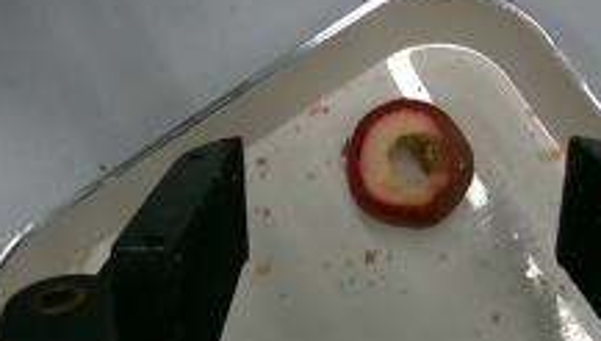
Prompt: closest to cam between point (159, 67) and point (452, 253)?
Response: point (452, 253)

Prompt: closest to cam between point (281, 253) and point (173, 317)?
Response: point (173, 317)

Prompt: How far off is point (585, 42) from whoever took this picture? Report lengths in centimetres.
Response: 14.6 centimetres

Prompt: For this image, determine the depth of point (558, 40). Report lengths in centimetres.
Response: 14.7 centimetres

